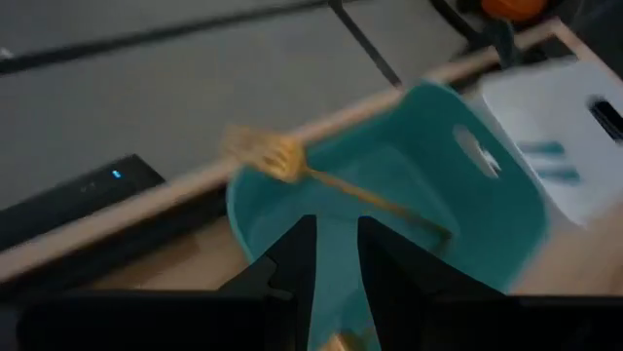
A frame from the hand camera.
Where does the gold fork near 321,175 sit laterally compared with the fingertips in meters? Number only. Use signs: + is left. Answer: +0.005
Given the gripper's current pointing direction, how far ahead of the fingertips is the gold fork near 321,175 in meters? Number only. Answer: 0.123
